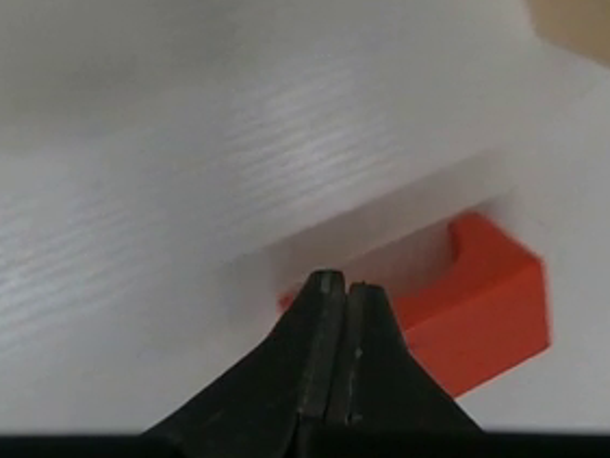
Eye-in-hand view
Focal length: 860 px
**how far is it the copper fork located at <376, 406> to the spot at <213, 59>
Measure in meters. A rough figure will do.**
I can't spot any copper fork.

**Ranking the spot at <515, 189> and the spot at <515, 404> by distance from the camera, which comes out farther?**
Measured from the camera, the farther of the spot at <515, 189> and the spot at <515, 404> is the spot at <515, 404>.

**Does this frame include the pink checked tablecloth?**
no

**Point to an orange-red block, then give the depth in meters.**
<485, 302>, 0.20 m

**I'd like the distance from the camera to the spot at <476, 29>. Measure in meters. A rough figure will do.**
From the lens, the spot at <476, 29> is about 0.20 m away.

